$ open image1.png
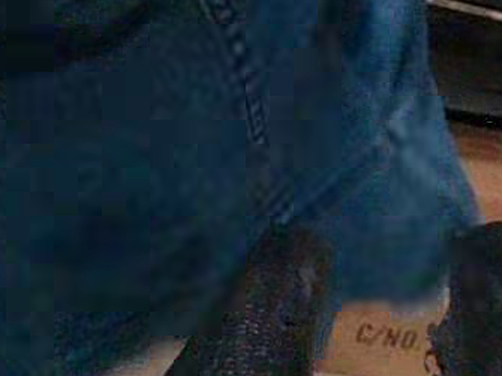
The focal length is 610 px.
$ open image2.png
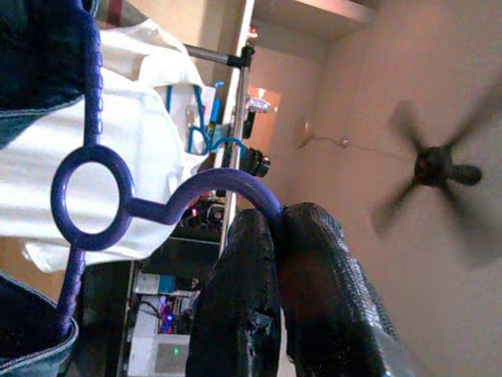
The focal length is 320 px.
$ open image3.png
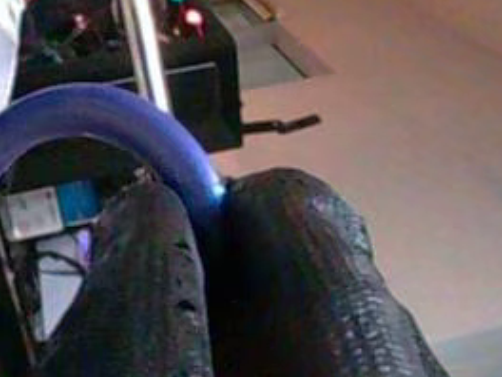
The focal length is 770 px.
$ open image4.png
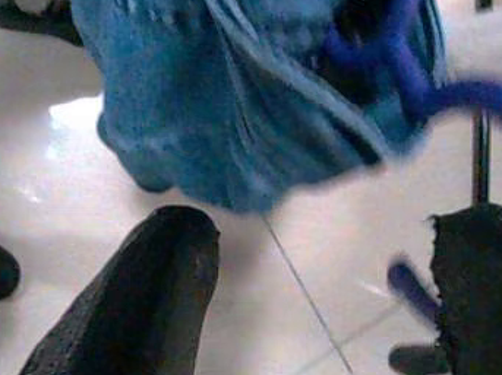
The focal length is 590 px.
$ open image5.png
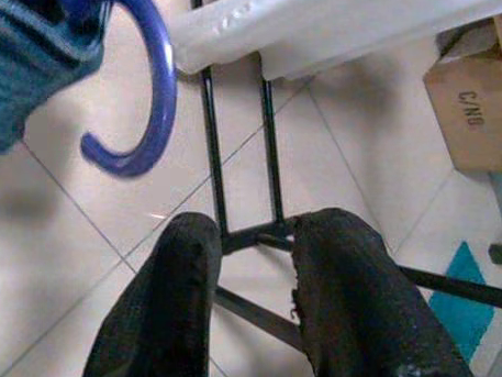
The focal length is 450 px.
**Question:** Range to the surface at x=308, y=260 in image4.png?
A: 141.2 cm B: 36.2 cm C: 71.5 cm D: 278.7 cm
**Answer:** C: 71.5 cm

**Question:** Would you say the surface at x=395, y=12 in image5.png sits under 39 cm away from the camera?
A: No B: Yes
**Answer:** A: No

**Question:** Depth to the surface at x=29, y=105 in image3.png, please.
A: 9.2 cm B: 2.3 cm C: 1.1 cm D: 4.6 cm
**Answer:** A: 9.2 cm

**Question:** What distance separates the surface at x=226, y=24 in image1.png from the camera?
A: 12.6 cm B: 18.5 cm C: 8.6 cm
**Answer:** B: 18.5 cm

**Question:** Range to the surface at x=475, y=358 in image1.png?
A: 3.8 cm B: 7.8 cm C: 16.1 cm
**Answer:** B: 7.8 cm

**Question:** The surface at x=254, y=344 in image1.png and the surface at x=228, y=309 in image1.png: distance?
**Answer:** 0.6 cm

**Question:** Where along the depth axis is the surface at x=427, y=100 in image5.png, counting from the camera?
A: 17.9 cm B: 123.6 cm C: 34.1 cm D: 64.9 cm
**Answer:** B: 123.6 cm

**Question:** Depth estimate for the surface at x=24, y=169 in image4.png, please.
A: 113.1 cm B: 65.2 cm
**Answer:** B: 65.2 cm

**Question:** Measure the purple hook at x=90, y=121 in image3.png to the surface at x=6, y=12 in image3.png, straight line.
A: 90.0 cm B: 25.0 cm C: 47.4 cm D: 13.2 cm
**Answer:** C: 47.4 cm

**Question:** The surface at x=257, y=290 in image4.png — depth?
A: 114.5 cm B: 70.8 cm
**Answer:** B: 70.8 cm

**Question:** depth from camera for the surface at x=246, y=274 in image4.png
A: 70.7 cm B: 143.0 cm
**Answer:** A: 70.7 cm

